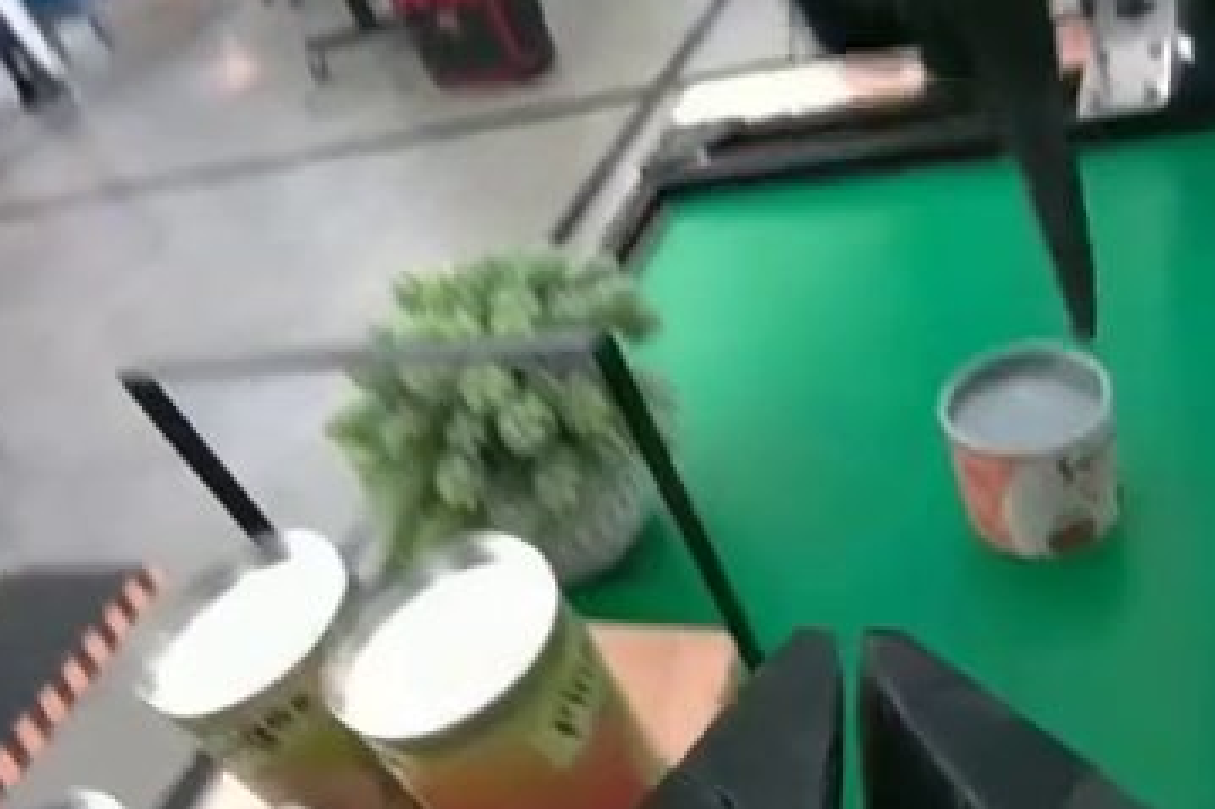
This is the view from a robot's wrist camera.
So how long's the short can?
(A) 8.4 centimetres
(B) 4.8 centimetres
(A)
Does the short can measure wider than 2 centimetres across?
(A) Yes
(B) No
(A)
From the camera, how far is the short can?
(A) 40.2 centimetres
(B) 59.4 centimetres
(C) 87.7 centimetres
(A)
